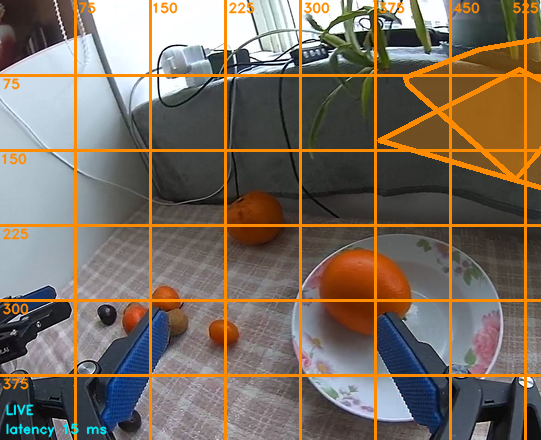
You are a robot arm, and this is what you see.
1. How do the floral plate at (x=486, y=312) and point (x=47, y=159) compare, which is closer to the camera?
The floral plate at (x=486, y=312) is closest.
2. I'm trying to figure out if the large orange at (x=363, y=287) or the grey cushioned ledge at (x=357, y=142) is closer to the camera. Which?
The large orange, I think.
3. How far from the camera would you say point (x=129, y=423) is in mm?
I'd say 168 mm.
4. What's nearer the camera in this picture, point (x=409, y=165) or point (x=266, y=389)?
That's point (x=266, y=389).
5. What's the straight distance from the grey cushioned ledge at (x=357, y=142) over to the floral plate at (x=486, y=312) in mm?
It's about 230 mm.
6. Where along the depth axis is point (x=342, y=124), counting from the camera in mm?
301 mm, roughly.
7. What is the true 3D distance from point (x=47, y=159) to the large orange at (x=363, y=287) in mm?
Best guess: 502 mm.
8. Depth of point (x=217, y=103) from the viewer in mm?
Point (x=217, y=103) sits about 358 mm away.
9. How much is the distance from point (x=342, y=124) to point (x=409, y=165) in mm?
About 91 mm apart.
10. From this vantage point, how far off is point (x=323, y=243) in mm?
Its depth is about 326 mm.
